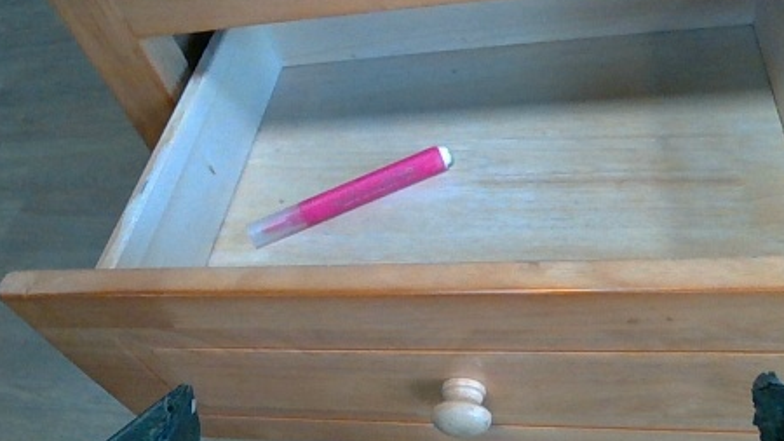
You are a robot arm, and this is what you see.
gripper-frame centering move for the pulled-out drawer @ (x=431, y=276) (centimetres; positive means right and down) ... [-0.1, 6.3]
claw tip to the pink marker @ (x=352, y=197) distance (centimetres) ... 32.8
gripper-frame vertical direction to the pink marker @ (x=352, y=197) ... down
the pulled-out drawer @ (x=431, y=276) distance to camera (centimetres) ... 24.7
